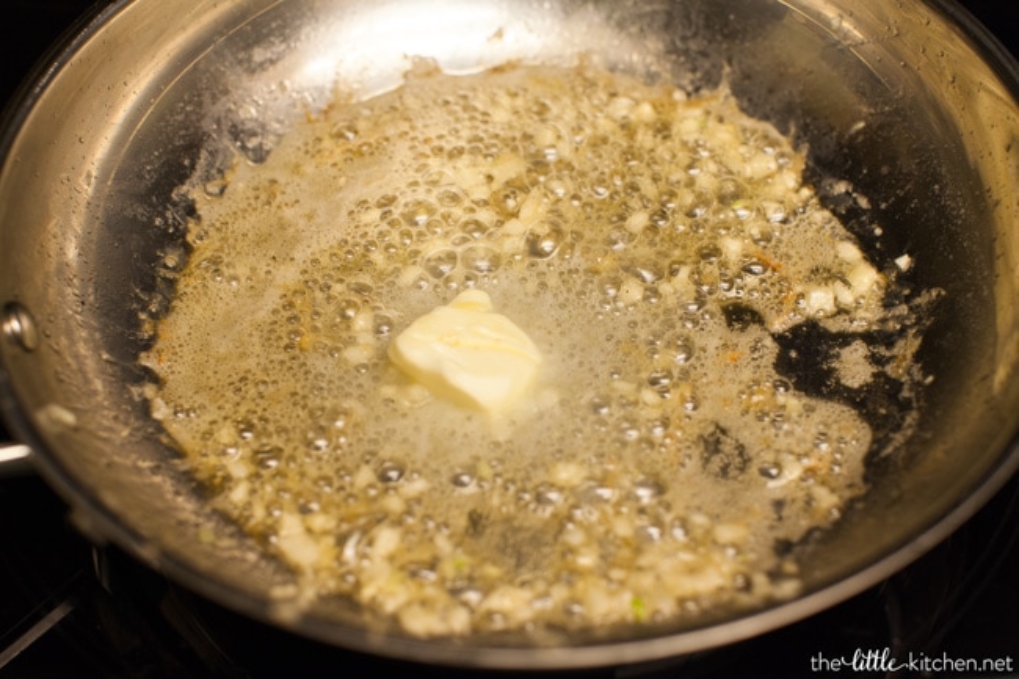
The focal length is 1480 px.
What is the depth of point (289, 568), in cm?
34.5
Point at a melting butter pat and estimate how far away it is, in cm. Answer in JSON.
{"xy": [467, 353], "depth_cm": 36.9}
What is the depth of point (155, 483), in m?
0.356
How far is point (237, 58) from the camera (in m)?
0.444
